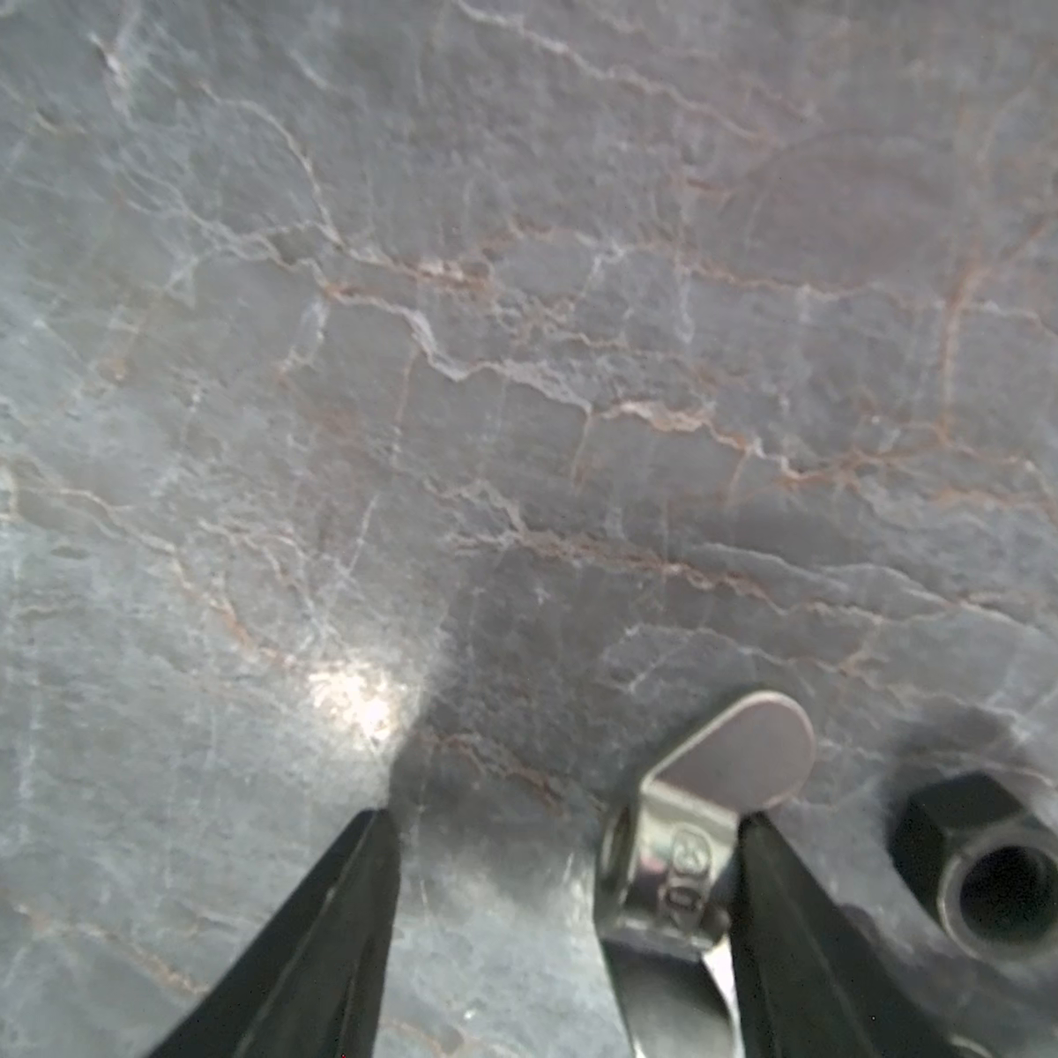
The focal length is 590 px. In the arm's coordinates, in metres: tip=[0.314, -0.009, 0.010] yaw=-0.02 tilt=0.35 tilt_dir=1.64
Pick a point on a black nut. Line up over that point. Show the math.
Black nut: at (987, 865)
Going straight down, the gripper lands at: (550, 832)
Offset right in the image: about 0.066 m
Offset up in the image: about 0.001 m
Image right, in the arm's axes = (cos(yaw), sin(yaw)) = (cos(-0.02), sin(-0.02)) = (1.000, -0.020)
Image up, in the arm's axes = (-sin(yaw), cos(yaw)) = (0.020, 1.000)
Move = offset right * image right + offset up * image up = 0.066 * (1.000, -0.020) + 0.001 * (0.020, 1.000) = (0.066, 0.000) m
Target = tip + move = (0.314, -0.009) + (0.066, 0.000) = (0.380, -0.009) m
Distance to move = sqrt(0.066^2 + 0.000^2) = 0.066 m
Lined up before moving (within 0.02 m)? 0.066 >= 0.02, so no
